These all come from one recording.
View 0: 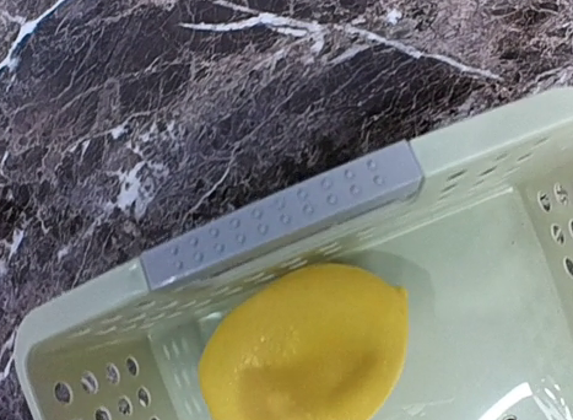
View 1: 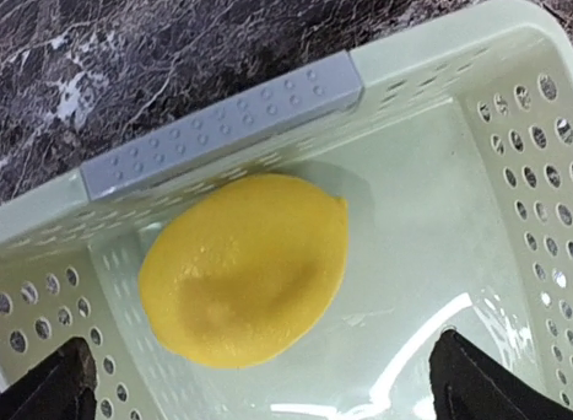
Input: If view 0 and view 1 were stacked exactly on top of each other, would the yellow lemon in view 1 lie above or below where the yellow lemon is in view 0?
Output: Above.
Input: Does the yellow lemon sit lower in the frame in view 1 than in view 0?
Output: No.
